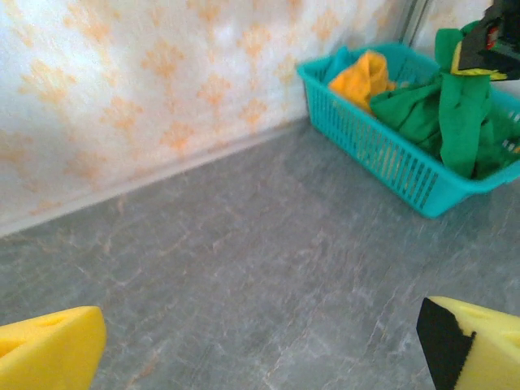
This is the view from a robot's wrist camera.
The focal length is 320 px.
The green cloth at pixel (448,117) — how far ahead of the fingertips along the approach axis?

311 mm.

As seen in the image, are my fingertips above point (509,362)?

Yes.

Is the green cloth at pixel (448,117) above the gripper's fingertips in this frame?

Yes.

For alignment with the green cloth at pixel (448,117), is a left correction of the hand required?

No.

